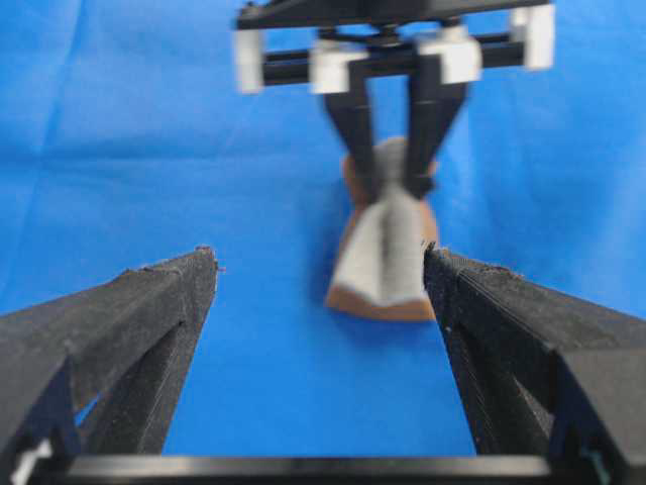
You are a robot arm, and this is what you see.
From this vantage point, how far off is the spot at (130, 112)? Measure in cm.

42.0

From this vantage point, how far off is the spot at (232, 427)? Measure in cm.

31.3

From this vantage point, how far off is the spot at (525, 129)? Measure in cm.

39.3

From this vantage point, how far off is the spot at (621, 252)? Measure in cm.

34.5

From this vantage point, how far off is the spot at (465, 363)? Measure in cm.

13.6

From this vantage point, how far off is the spot at (314, 214)? Measure in cm.

37.2

